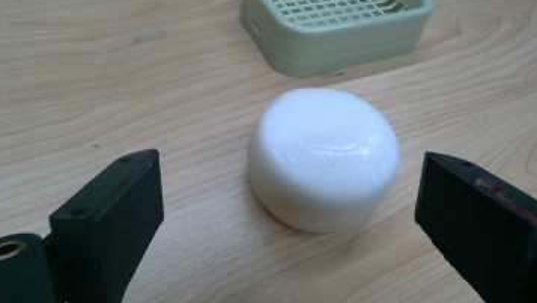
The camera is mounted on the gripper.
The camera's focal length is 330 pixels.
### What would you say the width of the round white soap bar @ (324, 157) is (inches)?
roughly 2.4 inches

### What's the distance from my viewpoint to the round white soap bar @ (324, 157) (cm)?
roughly 13.1 centimeters

